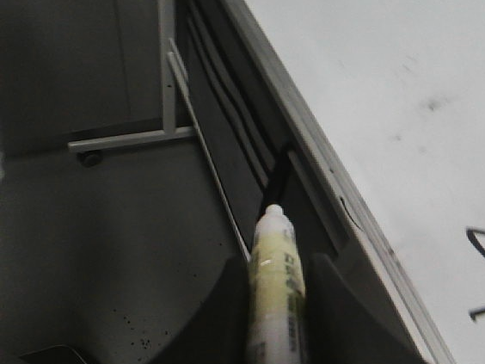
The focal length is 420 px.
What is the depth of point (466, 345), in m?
0.266
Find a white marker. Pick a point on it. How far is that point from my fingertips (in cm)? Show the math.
Where the fingertips would meet: pixel (281, 289), depth ≈ 11.7 cm
White marker: pixel (275, 279), depth ≈ 10.2 cm
Forward = object depth − fingertip depth = 10.2 − 11.7 = -1.5 cm
Right of the fingertips ≈ -0.1 cm
Down from the fingertips ≈ -0.7 cm
Straight-line distance = √(forward² + right² + down²) = √((-1.5)² + (-0.1)² + (-0.7)²) = 1.7 cm
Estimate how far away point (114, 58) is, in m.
1.043
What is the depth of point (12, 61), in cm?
92.7
